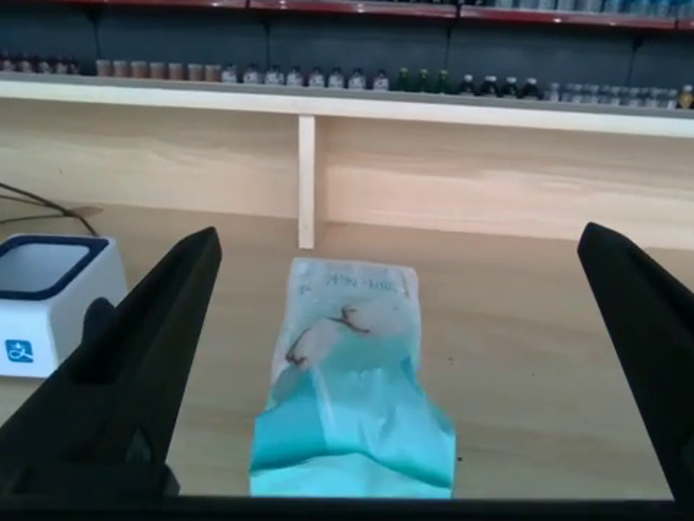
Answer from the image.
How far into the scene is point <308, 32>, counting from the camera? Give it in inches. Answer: 69.9 in
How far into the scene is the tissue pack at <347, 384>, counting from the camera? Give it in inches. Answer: 7.7 in
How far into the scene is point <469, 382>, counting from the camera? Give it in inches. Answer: 12.8 in
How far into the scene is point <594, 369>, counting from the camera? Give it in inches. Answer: 13.2 in
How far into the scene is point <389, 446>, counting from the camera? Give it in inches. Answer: 7.0 in
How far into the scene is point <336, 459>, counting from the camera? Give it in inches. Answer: 7.0 in
